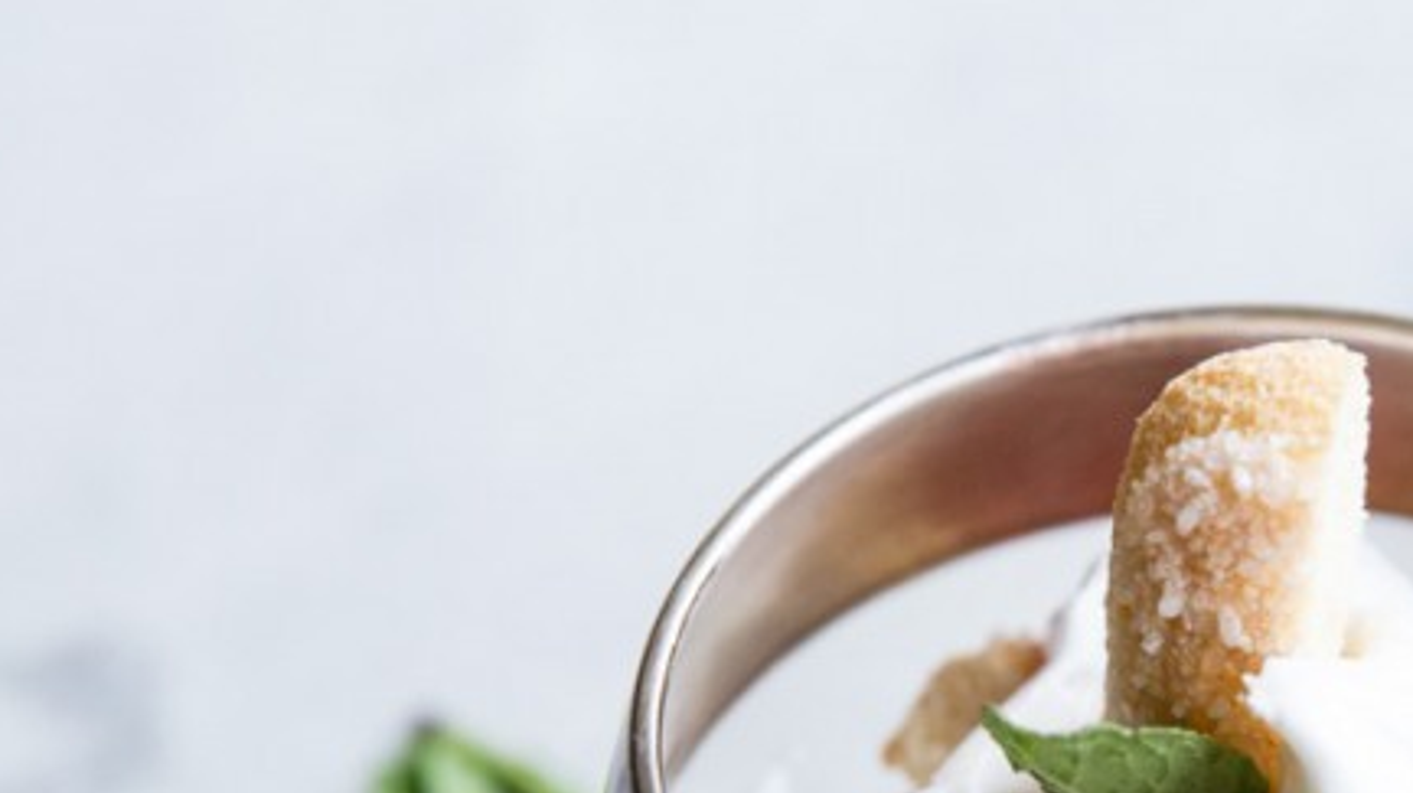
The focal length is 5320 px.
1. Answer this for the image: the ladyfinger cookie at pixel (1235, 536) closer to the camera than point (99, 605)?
yes
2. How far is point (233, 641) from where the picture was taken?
about 18 inches
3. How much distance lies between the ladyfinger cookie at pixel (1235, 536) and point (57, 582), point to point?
about 6 inches
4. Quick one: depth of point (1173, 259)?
about 19 inches
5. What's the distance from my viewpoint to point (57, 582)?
about 19 inches
